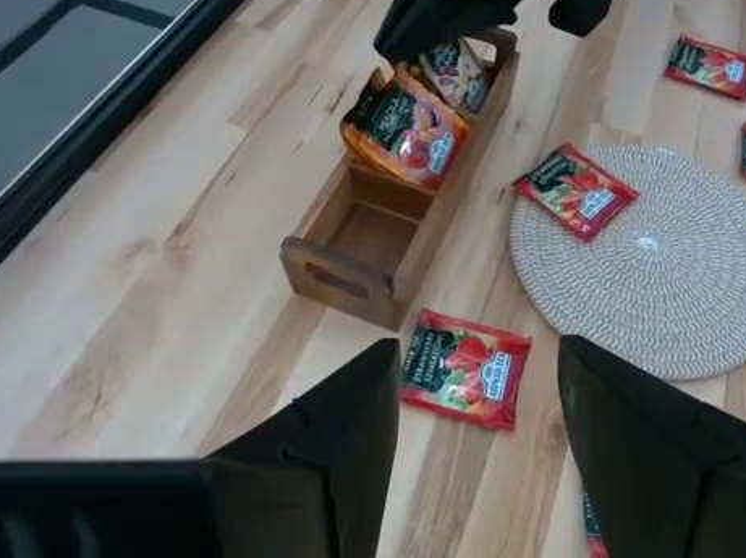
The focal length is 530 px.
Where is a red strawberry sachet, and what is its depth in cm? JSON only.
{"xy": [466, 356], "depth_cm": 33.5}
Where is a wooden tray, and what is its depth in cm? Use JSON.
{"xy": [376, 209], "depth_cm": 38.3}
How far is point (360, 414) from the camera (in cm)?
7.3
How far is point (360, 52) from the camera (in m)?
0.482
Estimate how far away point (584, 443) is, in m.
0.091
